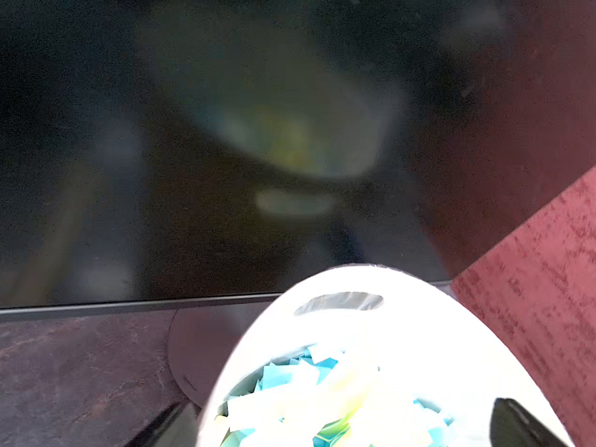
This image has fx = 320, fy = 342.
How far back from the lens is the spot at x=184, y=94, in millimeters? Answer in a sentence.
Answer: In this image, the depth of the spot at x=184, y=94 is roughly 147 millimeters.
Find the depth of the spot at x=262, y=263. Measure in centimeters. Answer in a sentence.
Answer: The spot at x=262, y=263 appears at a camera distance of 27.3 centimeters.
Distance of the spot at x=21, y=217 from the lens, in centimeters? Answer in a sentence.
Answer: The spot at x=21, y=217 appears at a camera distance of 16.9 centimeters.
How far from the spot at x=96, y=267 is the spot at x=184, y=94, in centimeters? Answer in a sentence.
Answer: The real-world distance between the spot at x=184, y=94 and the spot at x=96, y=267 is approximately 12.4 centimeters.
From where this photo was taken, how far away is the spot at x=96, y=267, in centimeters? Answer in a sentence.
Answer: Along the camera's viewing axis, the spot at x=96, y=267 is 21.1 centimeters out.
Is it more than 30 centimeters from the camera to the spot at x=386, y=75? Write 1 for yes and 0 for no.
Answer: 0
